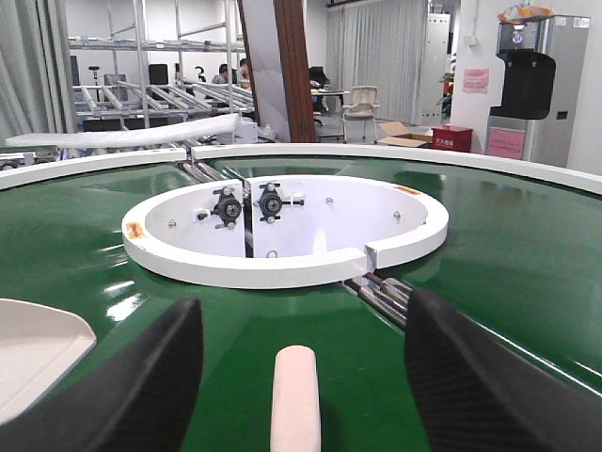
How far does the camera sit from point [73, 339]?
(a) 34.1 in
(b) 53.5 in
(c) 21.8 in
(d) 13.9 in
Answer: (c)
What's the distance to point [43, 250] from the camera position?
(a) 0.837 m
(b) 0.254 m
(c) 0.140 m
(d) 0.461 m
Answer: (a)
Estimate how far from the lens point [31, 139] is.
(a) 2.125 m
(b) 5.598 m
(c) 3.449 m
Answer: (a)
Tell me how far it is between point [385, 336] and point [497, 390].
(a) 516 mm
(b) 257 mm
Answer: (a)
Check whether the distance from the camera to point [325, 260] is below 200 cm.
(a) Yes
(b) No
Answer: (a)
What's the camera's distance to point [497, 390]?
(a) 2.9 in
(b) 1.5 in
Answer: (a)
